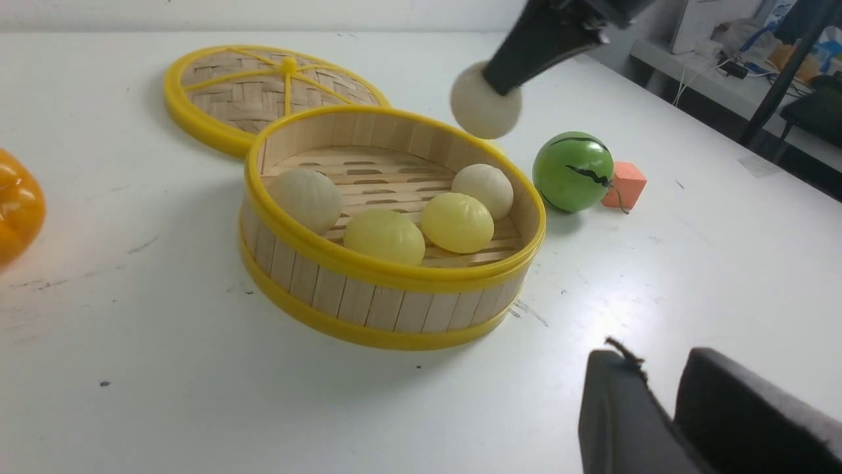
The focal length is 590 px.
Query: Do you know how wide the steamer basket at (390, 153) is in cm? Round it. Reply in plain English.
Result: Approximately 19 cm.
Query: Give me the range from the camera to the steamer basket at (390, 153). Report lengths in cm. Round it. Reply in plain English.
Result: Somewhere near 53 cm.
